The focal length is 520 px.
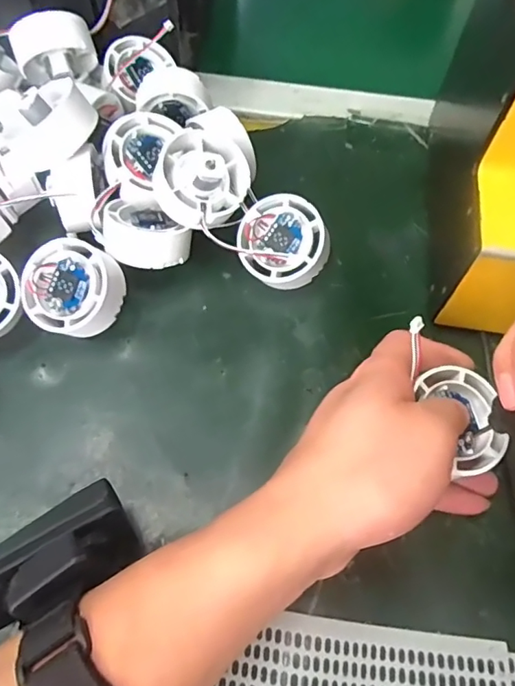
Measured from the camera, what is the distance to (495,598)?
25.1 centimetres

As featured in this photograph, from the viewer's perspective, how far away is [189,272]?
34.5 centimetres

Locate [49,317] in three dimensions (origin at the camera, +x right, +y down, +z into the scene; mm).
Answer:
(-119, -15, 299)

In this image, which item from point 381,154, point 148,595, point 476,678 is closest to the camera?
point 148,595

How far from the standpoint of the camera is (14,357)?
1.025 ft

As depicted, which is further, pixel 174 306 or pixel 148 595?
pixel 174 306

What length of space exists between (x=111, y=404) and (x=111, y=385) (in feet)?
0.040

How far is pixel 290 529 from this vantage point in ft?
0.618

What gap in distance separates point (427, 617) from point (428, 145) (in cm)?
32.1

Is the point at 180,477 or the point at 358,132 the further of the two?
the point at 358,132

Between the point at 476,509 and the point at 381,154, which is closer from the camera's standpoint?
the point at 476,509

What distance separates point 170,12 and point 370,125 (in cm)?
16.8

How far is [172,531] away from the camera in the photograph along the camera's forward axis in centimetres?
26.8

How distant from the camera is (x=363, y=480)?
0.192 m

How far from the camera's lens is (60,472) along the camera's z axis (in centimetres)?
28.1

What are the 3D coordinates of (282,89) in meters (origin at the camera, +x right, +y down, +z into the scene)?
(0.021, -0.210, 0.432)

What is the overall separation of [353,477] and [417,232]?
0.228 metres

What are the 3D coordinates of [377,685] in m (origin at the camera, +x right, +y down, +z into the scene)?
(0.054, 0.153, 0.234)

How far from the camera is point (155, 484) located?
279mm

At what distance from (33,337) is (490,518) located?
0.277 meters

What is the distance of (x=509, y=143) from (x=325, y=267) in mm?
123

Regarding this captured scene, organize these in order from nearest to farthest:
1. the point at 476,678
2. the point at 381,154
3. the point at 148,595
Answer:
the point at 148,595 < the point at 476,678 < the point at 381,154

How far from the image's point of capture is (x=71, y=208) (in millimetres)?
323
